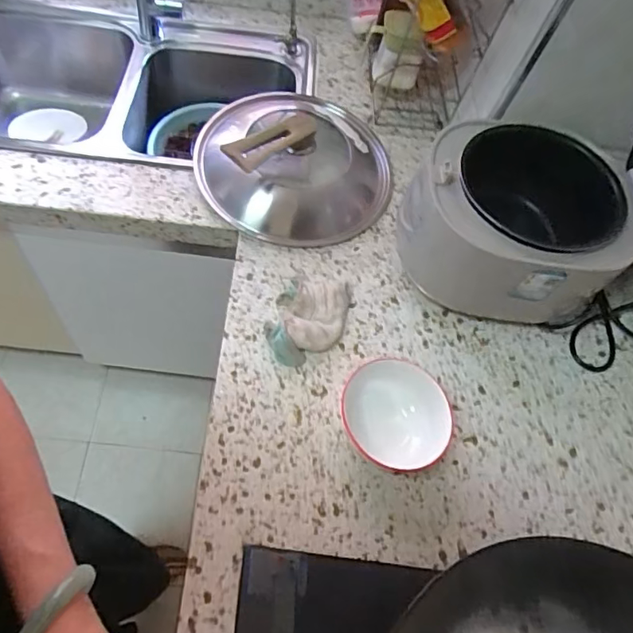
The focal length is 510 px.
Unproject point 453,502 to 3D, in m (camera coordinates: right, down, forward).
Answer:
(0.157, 0.216, 0.646)

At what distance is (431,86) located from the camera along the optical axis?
0.92 m

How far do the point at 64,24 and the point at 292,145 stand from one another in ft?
2.11

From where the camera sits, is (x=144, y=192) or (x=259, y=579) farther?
(x=144, y=192)

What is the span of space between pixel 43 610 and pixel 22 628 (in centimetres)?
1.3

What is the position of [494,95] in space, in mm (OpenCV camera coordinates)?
(261, -332, 764)

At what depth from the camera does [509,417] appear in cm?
70.4

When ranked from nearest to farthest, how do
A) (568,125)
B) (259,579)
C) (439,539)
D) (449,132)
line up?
(259,579)
(439,539)
(449,132)
(568,125)

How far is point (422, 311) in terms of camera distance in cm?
74.7

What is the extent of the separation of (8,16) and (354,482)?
1106 millimetres

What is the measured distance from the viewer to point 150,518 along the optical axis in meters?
1.29

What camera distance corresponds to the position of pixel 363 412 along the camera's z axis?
665 mm

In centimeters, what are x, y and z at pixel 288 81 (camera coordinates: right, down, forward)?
(-5.8, -47.8, 99.2)

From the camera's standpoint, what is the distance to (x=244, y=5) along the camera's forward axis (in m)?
1.02

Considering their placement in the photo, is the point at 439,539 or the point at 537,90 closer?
the point at 439,539

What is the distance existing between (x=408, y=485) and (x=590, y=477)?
0.758ft

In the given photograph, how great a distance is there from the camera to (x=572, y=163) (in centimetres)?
70.7

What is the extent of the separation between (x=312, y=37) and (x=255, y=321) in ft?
2.31

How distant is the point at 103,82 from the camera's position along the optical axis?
3.404 feet

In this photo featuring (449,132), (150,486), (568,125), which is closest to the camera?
(449,132)

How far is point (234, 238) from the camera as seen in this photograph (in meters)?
0.78

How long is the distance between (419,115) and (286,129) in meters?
0.31

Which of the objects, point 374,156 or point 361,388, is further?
point 374,156
